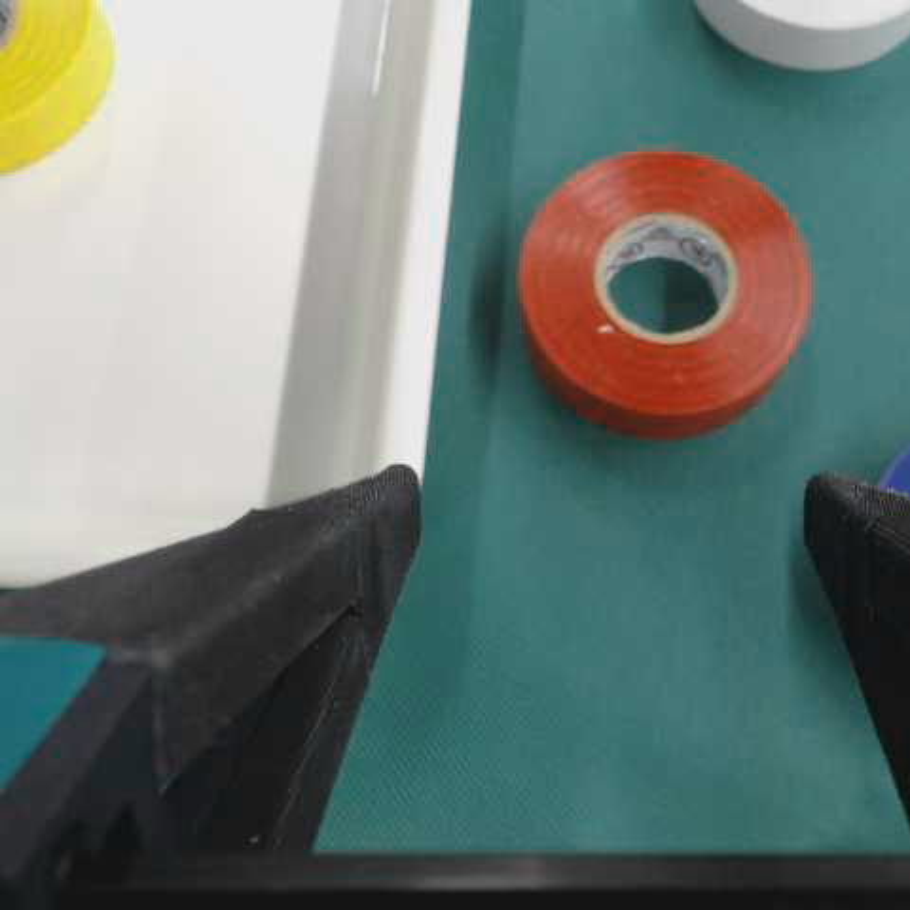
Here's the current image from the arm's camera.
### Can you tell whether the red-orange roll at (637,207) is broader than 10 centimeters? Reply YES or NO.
NO.

